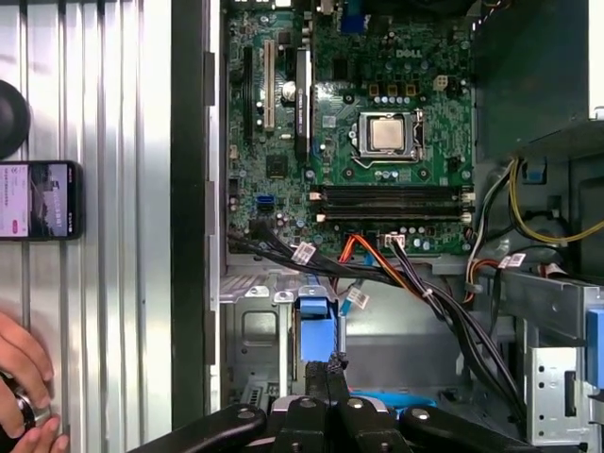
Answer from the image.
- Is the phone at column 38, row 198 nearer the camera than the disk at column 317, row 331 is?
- no
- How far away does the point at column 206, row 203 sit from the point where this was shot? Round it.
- about 22 cm
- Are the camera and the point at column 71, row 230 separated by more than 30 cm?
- yes
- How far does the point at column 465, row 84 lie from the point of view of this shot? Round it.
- about 37 cm
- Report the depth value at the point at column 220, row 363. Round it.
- about 22 cm
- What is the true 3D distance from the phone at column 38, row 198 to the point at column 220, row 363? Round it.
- about 28 cm
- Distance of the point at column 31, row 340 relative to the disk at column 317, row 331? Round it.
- about 32 cm
